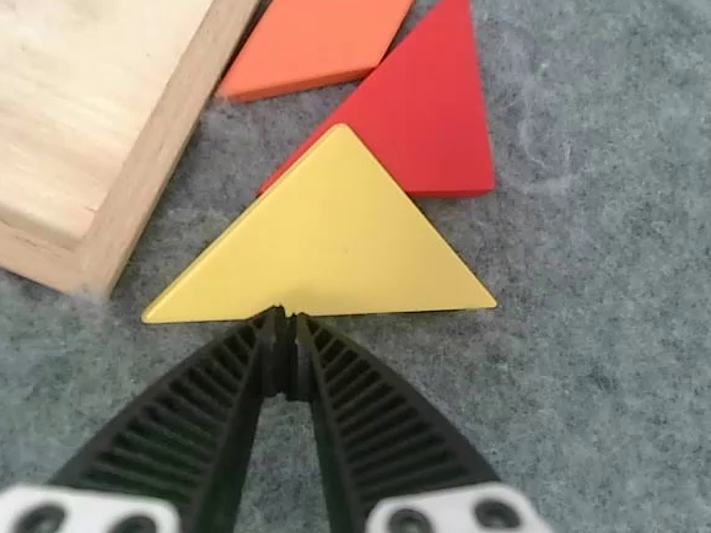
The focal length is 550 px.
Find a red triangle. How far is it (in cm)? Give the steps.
Location: (418, 109)
Edge pixels: (361, 84), (477, 196)
Size in pixels = √((477 - 361)² + (196 - 84)²) = 161 px
Actual size ≈ 4.6 cm
Distance = focal length × actual size / size in pixels = 550 × 4.6 / 161 = 15.7 cm
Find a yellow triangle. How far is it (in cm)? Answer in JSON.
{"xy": [333, 243], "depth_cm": 14.3}
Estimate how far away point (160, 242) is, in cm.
14.3
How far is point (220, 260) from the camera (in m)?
0.137
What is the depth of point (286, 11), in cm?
15.5
